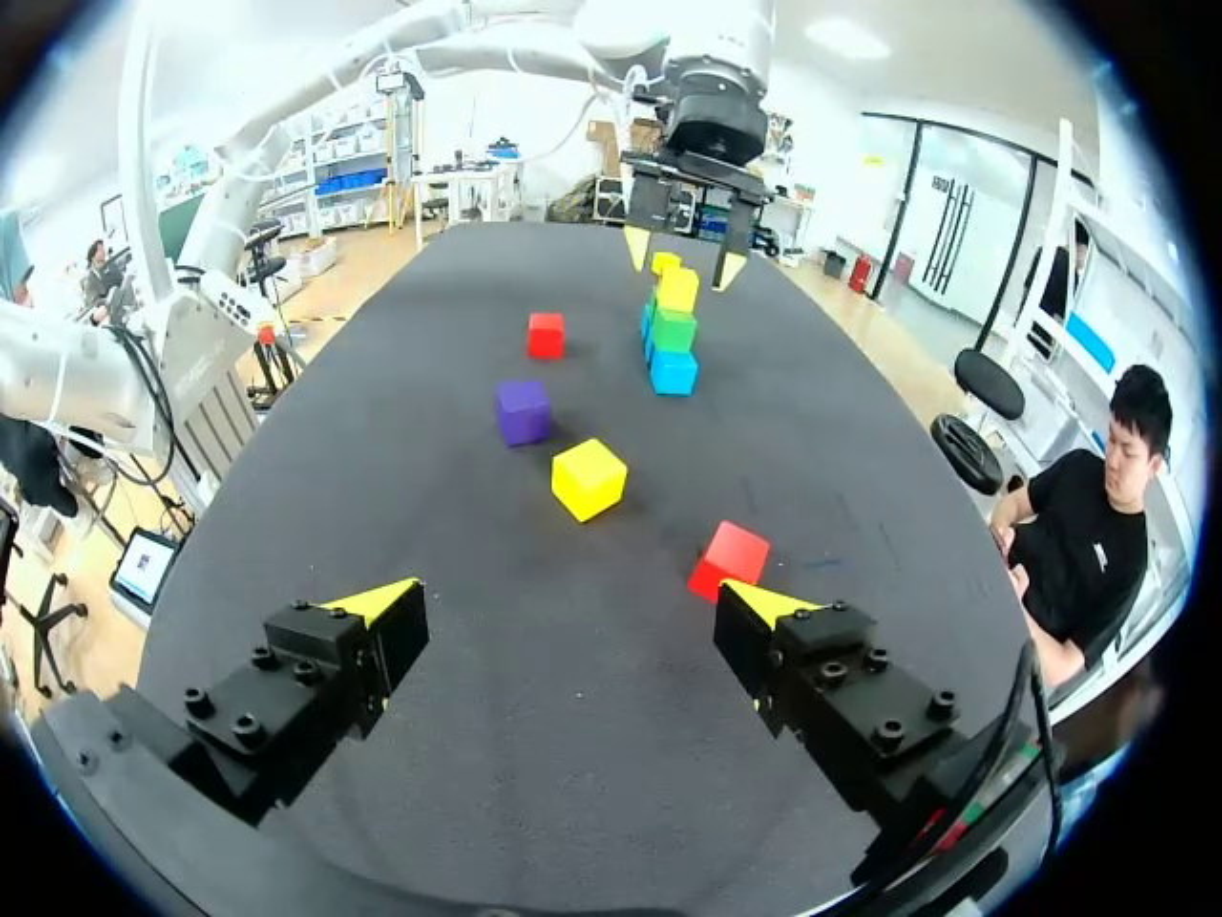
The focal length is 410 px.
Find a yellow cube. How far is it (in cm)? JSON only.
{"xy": [587, 472], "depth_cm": 21.7}
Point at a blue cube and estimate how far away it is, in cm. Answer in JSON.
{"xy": [673, 371], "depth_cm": 31.7}
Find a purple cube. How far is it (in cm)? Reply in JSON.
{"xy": [524, 409], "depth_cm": 25.3}
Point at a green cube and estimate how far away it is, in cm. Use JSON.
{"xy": [673, 333], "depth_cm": 31.3}
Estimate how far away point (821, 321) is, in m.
0.524
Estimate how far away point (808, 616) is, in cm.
6.9
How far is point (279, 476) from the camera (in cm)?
22.5
